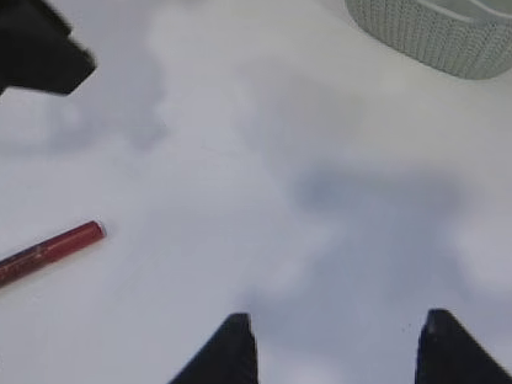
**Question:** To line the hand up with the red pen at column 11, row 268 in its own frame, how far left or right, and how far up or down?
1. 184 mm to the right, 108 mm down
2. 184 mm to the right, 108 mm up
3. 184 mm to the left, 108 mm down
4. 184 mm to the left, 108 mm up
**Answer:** 3.

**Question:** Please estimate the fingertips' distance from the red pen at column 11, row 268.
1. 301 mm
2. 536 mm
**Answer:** 1.

